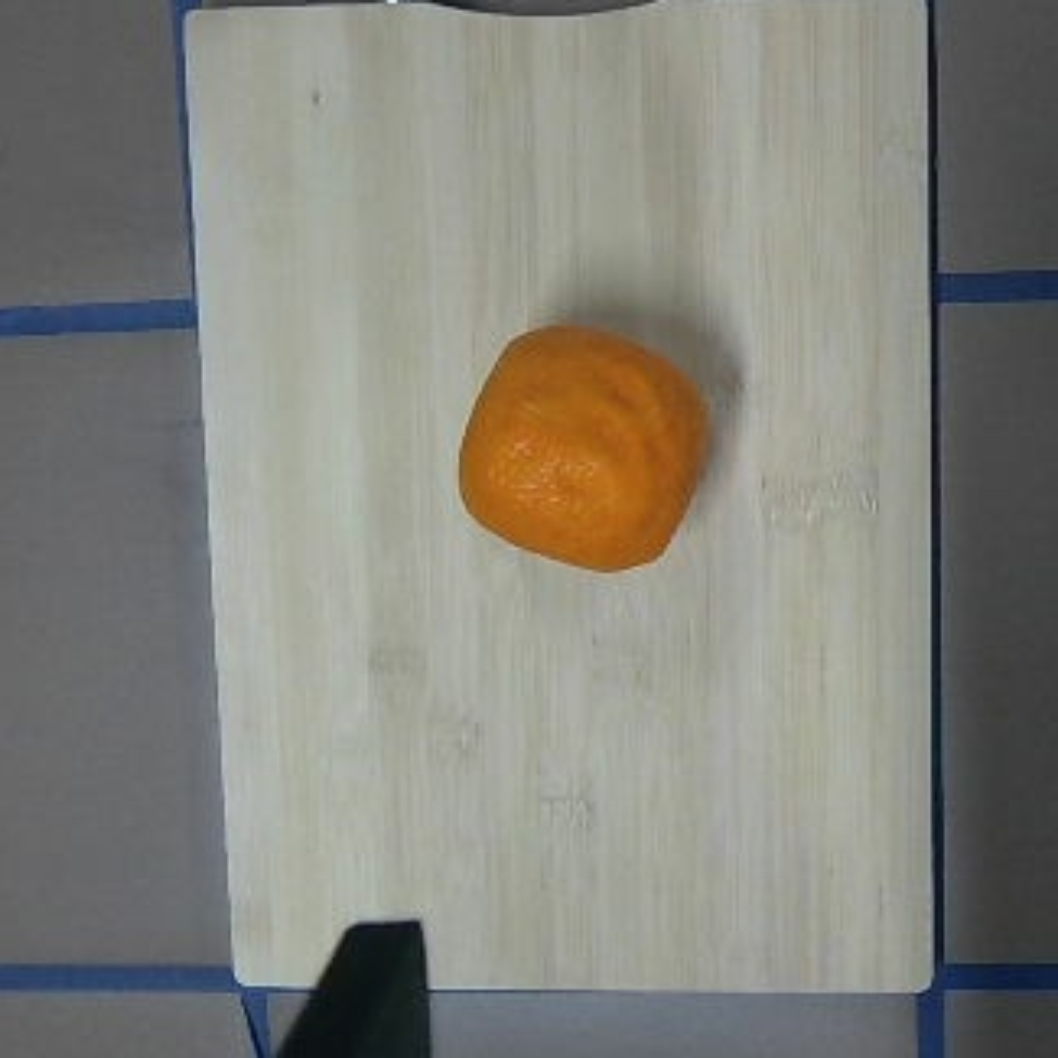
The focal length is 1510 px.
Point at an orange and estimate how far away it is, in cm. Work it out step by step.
Pixel: (584, 447)
Edge pixels: (473, 403), (693, 491)
Size in the image = sqrt((693 - 473)**2 + (491 - 403)**2) = 237 px
Real size ~ 7.0 cm
Distance from the camera = focal length * real size / size in the image = 1510 * 7.0 / 237 = 44.6 cm
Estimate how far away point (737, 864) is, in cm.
51.3
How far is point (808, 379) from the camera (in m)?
0.50
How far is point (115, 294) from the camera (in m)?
0.51
